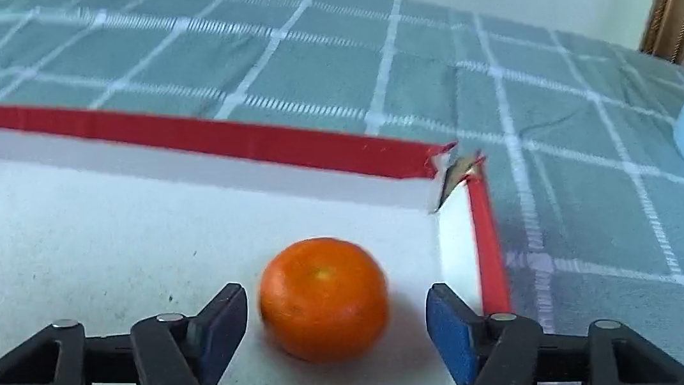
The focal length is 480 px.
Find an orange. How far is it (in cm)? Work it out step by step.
Pixel: (322, 288)
Endpoints: (259, 299), (387, 299)
Size in pixels = 387 - 259 = 128 px
Physical size ≈ 4.2 cm
Distance = focal length * physical size / size in pixels = 480 * 4.2 / 128 = 15.8 cm
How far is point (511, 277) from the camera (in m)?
0.200
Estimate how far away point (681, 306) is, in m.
0.188
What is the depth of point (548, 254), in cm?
21.3
